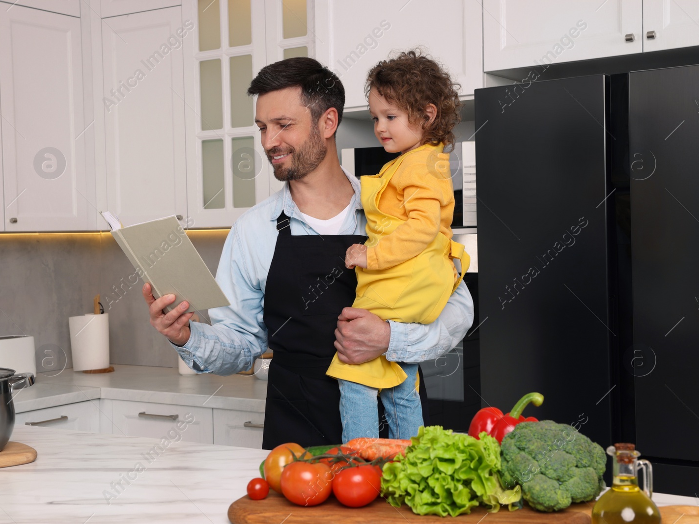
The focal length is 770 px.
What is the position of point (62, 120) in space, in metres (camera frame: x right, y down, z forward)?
(-1.14, -0.56, 3.03)

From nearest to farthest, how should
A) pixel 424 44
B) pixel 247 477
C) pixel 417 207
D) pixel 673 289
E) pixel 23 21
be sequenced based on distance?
pixel 247 477 → pixel 417 207 → pixel 673 289 → pixel 424 44 → pixel 23 21

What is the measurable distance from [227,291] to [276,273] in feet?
0.42

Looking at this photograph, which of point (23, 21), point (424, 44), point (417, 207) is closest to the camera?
point (417, 207)

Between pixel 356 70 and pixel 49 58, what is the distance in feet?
4.35

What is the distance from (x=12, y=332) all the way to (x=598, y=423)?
7.88ft

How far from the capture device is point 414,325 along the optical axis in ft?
5.31

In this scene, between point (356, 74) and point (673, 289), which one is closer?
point (673, 289)

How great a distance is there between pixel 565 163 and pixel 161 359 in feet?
6.88

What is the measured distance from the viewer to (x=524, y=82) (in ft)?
6.86

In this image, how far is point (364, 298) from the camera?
1.63 m

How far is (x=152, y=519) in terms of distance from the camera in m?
1.05

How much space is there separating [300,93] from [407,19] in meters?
0.77

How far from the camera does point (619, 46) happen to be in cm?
201

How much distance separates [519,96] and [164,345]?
2026mm

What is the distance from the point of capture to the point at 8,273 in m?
3.19

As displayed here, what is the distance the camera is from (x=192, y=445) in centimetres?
147

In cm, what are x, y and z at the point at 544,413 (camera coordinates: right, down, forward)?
(51, 39, 199)

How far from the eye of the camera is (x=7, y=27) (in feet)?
9.22

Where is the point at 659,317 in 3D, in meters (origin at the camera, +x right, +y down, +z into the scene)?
(0.75, 0.13, 1.86)

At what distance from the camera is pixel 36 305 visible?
130 inches

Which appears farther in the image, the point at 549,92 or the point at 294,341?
the point at 549,92

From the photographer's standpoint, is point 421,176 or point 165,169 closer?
point 421,176
